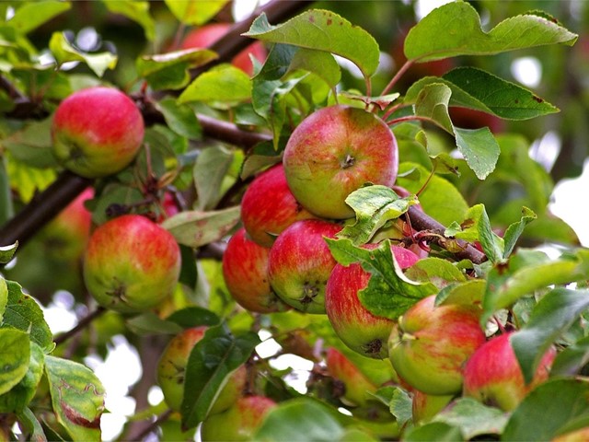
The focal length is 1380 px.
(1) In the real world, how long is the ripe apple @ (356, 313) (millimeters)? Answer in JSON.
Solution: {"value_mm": 62}
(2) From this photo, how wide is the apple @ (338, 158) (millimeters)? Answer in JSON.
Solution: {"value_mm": 72}
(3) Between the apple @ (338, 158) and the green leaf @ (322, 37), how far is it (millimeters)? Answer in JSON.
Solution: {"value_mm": 77}
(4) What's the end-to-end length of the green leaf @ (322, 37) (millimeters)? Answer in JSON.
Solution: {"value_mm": 79}
